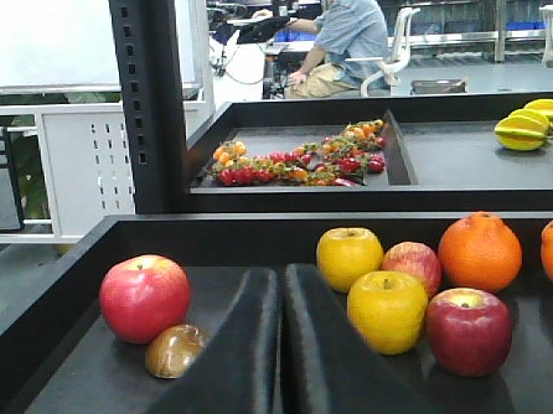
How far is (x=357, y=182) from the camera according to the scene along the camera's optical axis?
3.781ft

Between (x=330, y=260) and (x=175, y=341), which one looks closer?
(x=175, y=341)

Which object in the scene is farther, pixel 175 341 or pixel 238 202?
pixel 238 202

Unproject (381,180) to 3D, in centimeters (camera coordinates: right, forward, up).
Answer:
(20.1, 117.0, 5.0)

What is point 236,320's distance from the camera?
3.74 inches

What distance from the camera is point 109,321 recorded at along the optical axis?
654mm

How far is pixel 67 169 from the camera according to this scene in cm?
201.1

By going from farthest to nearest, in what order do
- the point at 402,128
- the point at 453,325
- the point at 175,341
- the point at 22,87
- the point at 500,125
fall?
the point at 22,87 > the point at 402,128 > the point at 500,125 > the point at 175,341 > the point at 453,325

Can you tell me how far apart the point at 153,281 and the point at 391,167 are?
66.8cm

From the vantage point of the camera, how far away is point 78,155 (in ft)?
6.534

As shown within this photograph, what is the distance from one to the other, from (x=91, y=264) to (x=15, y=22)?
3.975 ft

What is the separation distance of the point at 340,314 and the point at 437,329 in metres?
0.525

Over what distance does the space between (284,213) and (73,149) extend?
1.325m

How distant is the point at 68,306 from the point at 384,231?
1.302 feet

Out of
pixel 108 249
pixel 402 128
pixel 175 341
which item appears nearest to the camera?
pixel 175 341

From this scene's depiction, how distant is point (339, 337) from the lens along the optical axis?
91 millimetres

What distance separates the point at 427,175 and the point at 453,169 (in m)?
0.062

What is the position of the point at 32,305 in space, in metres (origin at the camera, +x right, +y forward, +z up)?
(-0.251, 0.648, -0.101)

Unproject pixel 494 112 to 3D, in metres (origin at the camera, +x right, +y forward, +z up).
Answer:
(0.549, 1.532, 0.239)

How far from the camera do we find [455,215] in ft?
2.639

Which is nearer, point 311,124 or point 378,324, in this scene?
point 378,324

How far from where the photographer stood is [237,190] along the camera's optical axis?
37.07 inches

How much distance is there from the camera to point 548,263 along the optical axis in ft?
2.347
